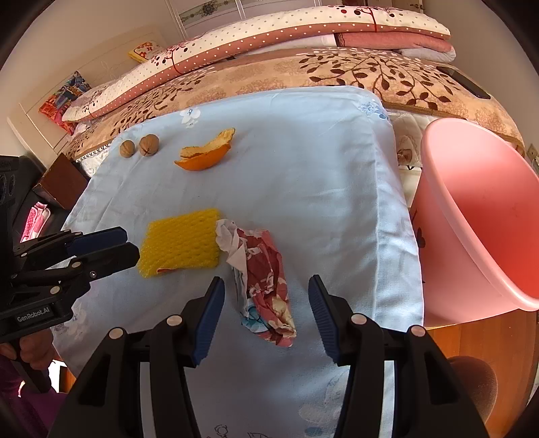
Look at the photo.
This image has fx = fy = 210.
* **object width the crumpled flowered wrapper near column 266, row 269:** 2.9 cm
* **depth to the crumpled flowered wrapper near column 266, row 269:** 11.7 cm
